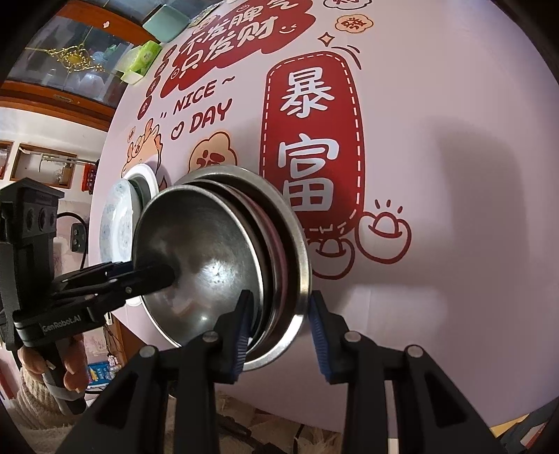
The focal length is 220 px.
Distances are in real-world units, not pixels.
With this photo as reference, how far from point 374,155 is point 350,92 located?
70 millimetres

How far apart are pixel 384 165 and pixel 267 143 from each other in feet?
0.360

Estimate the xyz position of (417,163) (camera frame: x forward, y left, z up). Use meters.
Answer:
(0.132, -0.105, 0.059)

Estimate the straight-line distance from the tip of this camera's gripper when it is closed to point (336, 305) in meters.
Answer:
0.053

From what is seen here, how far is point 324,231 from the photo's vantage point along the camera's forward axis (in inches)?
6.45

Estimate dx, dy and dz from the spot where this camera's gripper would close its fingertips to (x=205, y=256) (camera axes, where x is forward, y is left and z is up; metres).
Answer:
(0.013, 0.053, 0.025)

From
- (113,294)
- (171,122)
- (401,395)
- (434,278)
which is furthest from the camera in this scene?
(171,122)

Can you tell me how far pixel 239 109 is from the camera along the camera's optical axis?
0.683ft

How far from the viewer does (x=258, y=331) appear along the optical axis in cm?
10.8

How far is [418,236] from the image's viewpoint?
132mm

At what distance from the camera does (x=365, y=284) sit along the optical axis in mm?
148

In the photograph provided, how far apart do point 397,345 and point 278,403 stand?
134 millimetres

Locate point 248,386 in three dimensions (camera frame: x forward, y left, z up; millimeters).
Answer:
(190, 35, -158)

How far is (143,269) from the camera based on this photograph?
13.2 centimetres

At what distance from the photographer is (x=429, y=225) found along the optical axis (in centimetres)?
12.8

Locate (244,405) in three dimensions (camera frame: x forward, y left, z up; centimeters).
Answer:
(19.0, 4.2, -19.1)

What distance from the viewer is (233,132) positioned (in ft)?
0.687

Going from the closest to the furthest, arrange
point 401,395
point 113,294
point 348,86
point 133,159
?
1. point 401,395
2. point 113,294
3. point 348,86
4. point 133,159

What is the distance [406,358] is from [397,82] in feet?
0.697

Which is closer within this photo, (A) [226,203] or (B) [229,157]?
(A) [226,203]

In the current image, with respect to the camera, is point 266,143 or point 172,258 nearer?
point 172,258

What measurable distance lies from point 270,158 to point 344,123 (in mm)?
75

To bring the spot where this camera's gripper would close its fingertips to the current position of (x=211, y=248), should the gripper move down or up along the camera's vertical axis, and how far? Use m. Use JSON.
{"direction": "up", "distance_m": 0.031}

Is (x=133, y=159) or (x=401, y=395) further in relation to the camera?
(x=133, y=159)

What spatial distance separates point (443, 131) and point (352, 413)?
19.4 centimetres

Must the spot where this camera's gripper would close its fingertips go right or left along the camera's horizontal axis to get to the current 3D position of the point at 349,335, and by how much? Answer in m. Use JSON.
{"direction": "right", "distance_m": 0.027}

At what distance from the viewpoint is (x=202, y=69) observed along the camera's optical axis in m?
0.253
